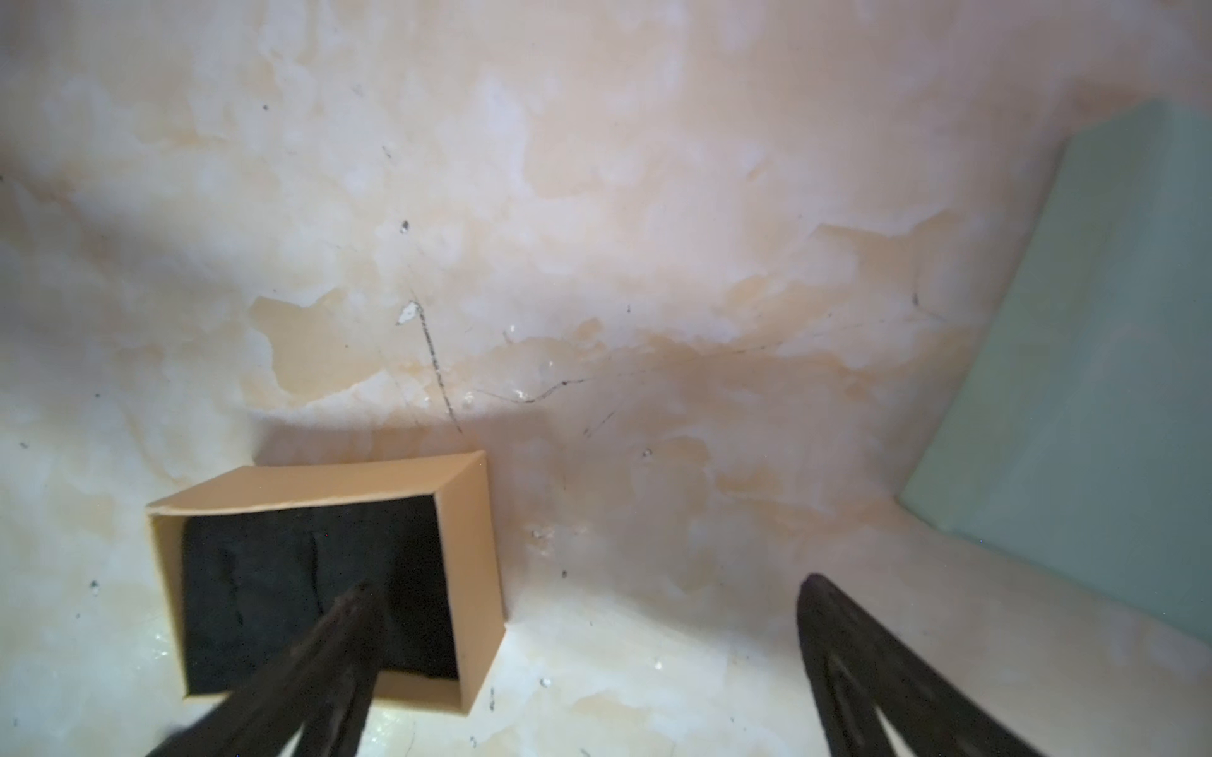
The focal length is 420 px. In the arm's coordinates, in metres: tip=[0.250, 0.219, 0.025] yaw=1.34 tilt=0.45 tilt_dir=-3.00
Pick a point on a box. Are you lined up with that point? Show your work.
Box: at (452, 477)
Spot straight below the gripper: (604, 565)
Error right in the picture ≈ -0.034 m
Error up in the picture ≈ 0.025 m
Picture right, in the arm's axes = (cos(yaw), sin(yaw)) = (cos(1.34), sin(1.34)) = (0.229, 0.973)
Picture up, in the arm's axes = (-sin(yaw), cos(yaw)) = (-0.973, 0.229)
Move = error right × picture right + error up × picture up = -0.034 × (0.229, 0.973) + 0.025 × (-0.973, 0.229) = (-0.032, -0.027) m
Goal = tip + move = (0.250, 0.219) + (-0.032, -0.027) = (0.218, 0.192) m
Distance to move = √((-0.032)² + (-0.027)²) = 0.042 m
Lined up (within 0.02 m)? 0.042 ≥ 0.02, so no
